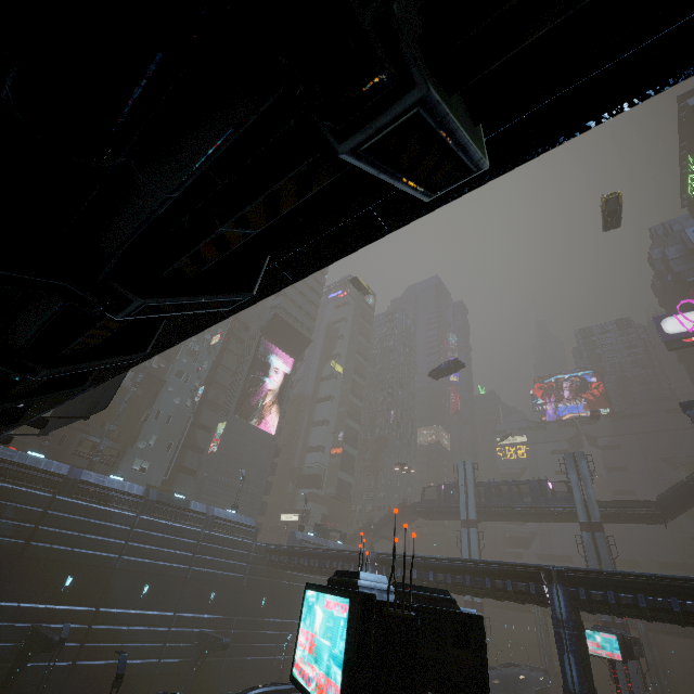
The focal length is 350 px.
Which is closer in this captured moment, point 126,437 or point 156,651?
point 156,651

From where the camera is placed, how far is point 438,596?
25.1ft

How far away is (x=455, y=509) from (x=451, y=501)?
3.81 feet

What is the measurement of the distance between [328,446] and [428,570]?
51.8 m

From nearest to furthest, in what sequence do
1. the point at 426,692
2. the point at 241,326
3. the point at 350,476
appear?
the point at 426,692
the point at 241,326
the point at 350,476

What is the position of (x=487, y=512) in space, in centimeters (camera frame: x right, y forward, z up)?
(1925, 4756, -2267)

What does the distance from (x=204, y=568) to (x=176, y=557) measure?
123 inches

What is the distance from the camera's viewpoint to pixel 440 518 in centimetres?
5412

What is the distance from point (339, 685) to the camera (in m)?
4.80

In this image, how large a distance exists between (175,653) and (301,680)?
101 feet

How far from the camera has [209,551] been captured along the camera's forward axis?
3123 cm

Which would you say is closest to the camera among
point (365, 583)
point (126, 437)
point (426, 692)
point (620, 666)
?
point (365, 583)

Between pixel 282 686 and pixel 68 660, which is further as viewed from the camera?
pixel 68 660

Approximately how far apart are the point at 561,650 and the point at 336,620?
21903 mm

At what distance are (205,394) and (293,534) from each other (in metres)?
23.1

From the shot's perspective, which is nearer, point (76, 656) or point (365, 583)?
point (365, 583)

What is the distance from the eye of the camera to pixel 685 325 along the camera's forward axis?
176 ft

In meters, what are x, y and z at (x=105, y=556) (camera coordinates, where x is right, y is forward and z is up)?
(-17.61, 25.33, -15.32)

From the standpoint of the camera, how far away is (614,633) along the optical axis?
76.0 feet

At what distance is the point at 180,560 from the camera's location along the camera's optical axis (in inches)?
1148

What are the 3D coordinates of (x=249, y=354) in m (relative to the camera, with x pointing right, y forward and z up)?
(-15.51, 55.44, -1.13)

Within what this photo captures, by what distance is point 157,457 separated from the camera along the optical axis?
4166 cm

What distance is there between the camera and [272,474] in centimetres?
5594
